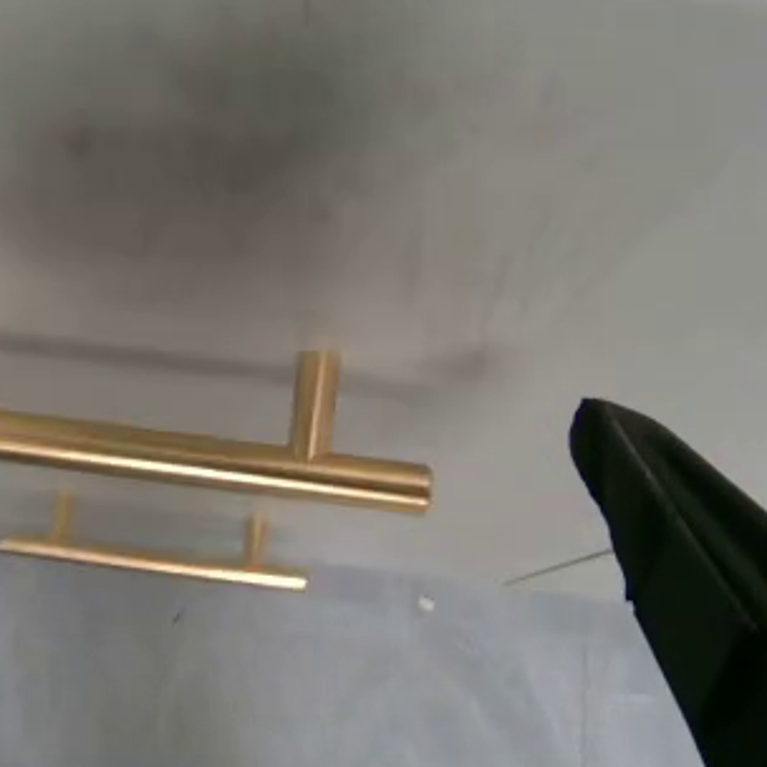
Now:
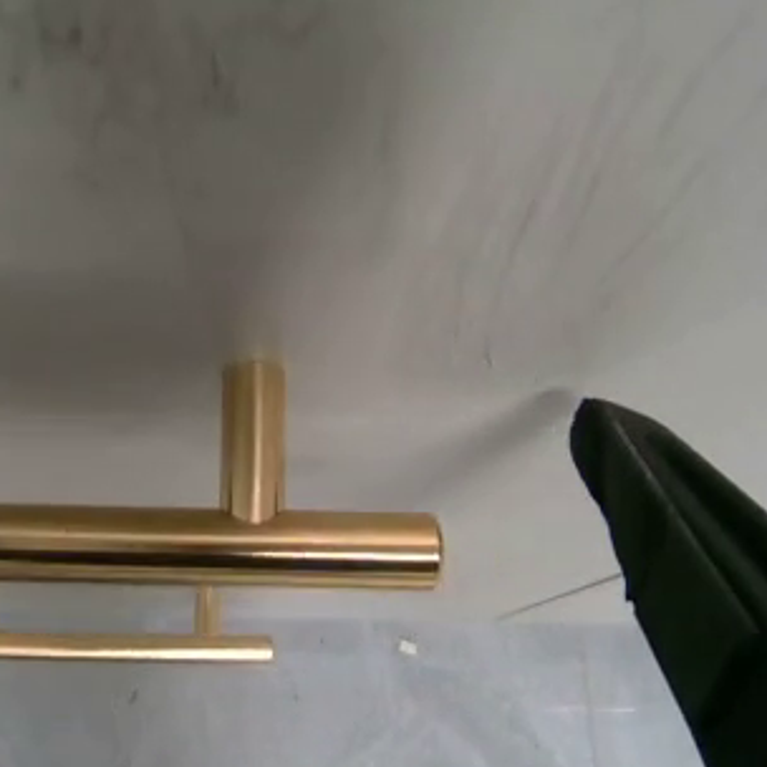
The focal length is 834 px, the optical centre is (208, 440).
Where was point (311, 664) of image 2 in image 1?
[339, 605]
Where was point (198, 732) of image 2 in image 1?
[231, 655]
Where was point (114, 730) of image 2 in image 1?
[159, 644]
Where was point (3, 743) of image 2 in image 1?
[63, 644]
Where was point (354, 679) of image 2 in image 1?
[373, 625]
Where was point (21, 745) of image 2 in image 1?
[78, 648]
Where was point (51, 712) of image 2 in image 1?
[106, 623]
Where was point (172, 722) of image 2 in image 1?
[210, 644]
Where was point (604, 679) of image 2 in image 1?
[600, 652]
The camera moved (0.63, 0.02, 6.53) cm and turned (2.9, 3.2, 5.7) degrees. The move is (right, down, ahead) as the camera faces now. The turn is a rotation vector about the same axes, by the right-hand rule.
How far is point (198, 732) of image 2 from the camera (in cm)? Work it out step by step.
In image 1: (231, 655)
Lens distortion: small
Corrected for the turn = (231, 655) rotated by (-2.9, -3.2, -5.7) degrees = (208, 699)
Disparity in y = 699 - 732 = -33 px
Pixels from centre = 699 - 440 = 259 px
Depth = (focal length * move down - pixels from centre * move ahead) / disparity = (834 * 0.02 - 259 * 6.53) / (-33) = (16.68 - 1691.27) / (-33) = -1674.59 / (-33) = 50.7 cm
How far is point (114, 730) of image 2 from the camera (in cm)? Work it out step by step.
In image 1: (159, 644)
Lens distortion: small
Corrected for the turn = (159, 644) rotated by (-2.9, -3.2, -5.7) degrees = (134, 697)
Disparity in y = 697 - 730 = -33 px
Pixels from centre = 697 - 440 = 257 px
Depth = (focal length * move down - pixels from centre * move ahead) / disparity = (834 * 0.02 - 257 * 6.53) / (-33) = (16.68 - 1678.21) / (-33) = -1661.53 / (-33) = 50.3 cm
